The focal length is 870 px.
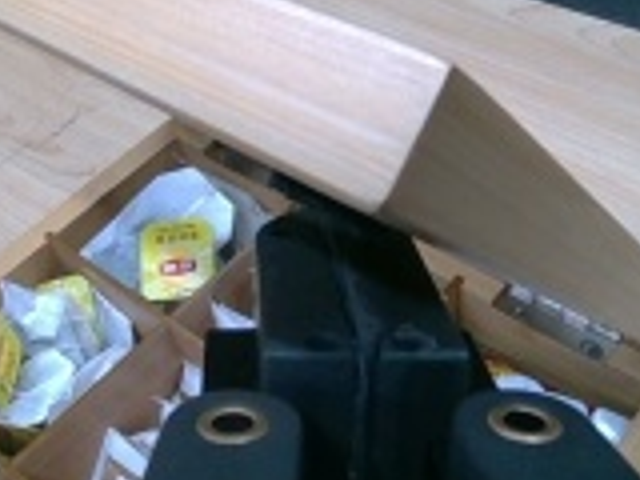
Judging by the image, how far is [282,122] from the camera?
0.237 ft

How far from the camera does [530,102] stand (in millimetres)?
455

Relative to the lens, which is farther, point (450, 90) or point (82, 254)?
point (82, 254)

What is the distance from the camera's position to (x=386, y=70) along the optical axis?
68mm

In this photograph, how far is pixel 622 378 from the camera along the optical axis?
0.261 meters

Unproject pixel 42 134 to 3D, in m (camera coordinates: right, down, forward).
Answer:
(-0.161, -0.061, 0.490)

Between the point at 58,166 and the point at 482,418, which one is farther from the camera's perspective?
the point at 58,166

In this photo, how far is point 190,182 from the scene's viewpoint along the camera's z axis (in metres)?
0.339

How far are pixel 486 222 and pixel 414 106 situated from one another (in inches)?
0.73

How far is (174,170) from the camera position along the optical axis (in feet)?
1.169

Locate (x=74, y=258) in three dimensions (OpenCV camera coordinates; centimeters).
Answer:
(-9.3, 0.7, 32.3)

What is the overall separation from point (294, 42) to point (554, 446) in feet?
0.126

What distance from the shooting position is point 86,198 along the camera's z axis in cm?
33.9

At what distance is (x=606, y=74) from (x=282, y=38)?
16.63 inches

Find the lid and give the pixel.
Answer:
(70, 6)

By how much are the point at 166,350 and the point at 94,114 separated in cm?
24.1

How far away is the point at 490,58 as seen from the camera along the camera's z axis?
482mm

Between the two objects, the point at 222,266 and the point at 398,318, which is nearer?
the point at 398,318
